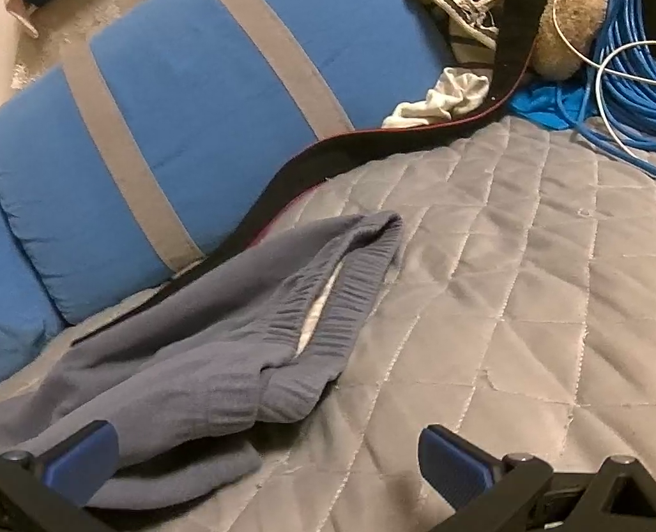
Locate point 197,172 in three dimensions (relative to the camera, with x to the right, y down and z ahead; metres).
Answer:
(-0.147, -0.109, 0.520)

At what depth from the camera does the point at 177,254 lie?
53.8 centimetres

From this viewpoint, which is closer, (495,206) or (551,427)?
(551,427)

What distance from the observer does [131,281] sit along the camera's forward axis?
0.54 metres

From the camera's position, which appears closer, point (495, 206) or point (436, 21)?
point (495, 206)

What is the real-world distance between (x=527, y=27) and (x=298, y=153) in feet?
0.98

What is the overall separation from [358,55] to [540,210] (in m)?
0.33

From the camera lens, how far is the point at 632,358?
0.17m

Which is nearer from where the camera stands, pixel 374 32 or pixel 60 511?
pixel 60 511

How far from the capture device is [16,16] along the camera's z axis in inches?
20.42

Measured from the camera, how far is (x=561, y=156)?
0.35m

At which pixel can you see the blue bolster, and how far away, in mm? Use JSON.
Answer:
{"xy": [121, 150], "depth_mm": 510}

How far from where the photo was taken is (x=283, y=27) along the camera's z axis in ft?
1.68

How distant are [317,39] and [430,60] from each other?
13.7 cm

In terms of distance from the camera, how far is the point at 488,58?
1.654 feet

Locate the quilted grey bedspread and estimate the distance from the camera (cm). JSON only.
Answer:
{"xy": [561, 329], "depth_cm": 19.9}

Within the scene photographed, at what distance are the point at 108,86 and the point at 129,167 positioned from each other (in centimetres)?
11.2

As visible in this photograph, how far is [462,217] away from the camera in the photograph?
1.098 ft

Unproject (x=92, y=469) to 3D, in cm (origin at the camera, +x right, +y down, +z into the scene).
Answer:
(-5.6, 4.8, 9.6)
